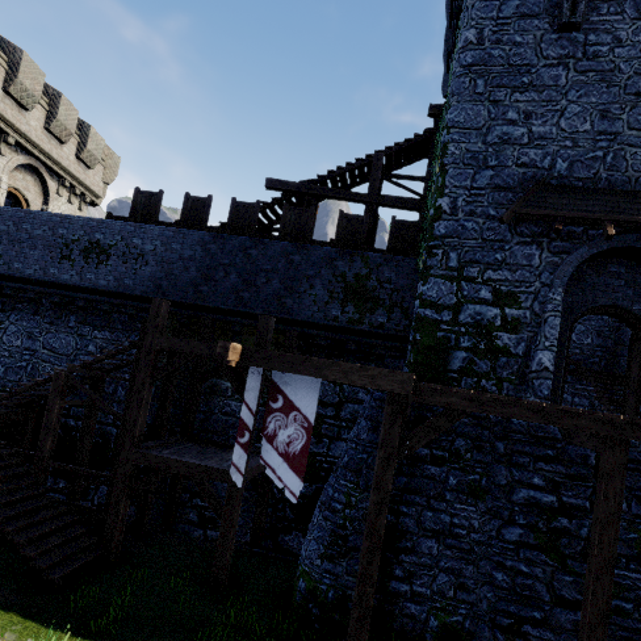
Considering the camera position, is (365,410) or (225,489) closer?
(365,410)

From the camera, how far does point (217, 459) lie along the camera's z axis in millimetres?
11813

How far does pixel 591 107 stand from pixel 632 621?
1218 centimetres

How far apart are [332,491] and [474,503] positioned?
3378 millimetres

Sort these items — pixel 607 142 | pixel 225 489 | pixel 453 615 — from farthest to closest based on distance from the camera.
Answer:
pixel 225 489, pixel 607 142, pixel 453 615

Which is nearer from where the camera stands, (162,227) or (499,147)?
(499,147)

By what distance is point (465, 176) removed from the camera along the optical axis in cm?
1160

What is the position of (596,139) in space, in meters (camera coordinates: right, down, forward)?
(7.14, -4.61, 10.92)

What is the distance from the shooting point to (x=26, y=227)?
53.4 ft

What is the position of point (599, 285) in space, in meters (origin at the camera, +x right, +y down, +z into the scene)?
(7.45, -0.90, 11.03)

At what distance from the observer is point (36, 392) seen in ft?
44.2

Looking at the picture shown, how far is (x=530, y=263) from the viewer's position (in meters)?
10.8

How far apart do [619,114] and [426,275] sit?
627 cm

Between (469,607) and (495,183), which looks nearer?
(469,607)

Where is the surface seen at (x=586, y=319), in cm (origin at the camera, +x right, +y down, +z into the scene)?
(1125, 2, 1739)

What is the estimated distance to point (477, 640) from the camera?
8.57 meters

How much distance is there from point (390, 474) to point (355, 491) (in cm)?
207

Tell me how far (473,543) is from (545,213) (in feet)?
26.2

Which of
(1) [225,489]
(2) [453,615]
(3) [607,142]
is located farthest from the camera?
(1) [225,489]

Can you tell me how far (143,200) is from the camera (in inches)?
661

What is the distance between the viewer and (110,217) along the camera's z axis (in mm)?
16872

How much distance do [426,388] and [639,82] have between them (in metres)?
9.98

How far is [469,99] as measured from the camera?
12.0 meters
